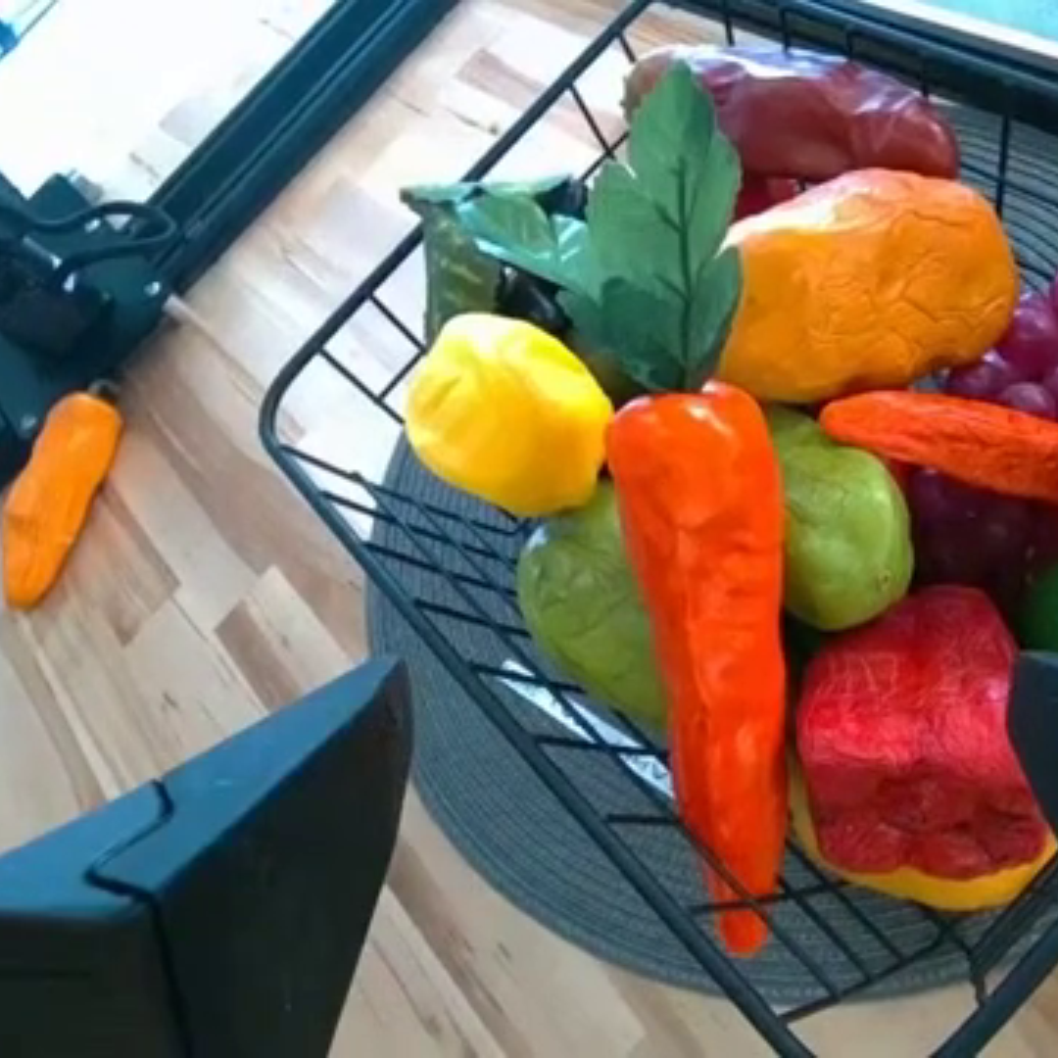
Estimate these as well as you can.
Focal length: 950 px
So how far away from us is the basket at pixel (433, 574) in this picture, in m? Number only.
0.420
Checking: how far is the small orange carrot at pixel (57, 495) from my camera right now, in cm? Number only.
51.7
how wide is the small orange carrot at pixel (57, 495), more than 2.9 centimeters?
yes
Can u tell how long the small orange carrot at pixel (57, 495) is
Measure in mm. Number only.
127
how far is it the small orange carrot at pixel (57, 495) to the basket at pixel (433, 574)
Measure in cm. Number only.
24.9
